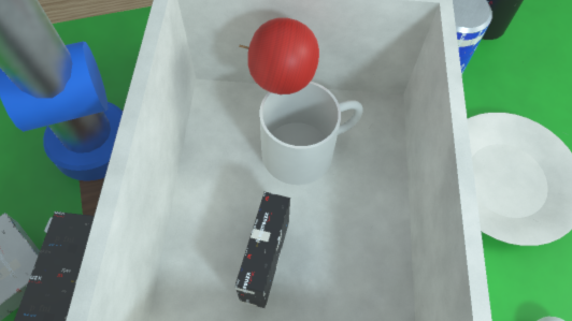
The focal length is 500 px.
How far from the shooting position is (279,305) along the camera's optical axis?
52.6cm

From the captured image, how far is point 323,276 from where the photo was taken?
540mm

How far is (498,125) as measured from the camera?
0.618m

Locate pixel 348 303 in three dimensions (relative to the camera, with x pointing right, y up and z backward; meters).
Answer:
(0.067, -0.150, -0.527)

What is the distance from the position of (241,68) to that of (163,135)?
0.156 metres

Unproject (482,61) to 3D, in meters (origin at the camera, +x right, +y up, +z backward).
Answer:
(0.276, 0.139, -0.681)

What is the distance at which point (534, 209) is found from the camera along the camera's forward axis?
22.70 inches

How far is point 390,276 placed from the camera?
0.540 metres

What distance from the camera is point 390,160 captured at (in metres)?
0.605

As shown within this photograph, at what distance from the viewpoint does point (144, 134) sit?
0.453m

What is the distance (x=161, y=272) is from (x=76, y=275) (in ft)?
0.297

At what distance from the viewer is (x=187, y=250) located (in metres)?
0.551

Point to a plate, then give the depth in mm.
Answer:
[524, 179], 594 mm
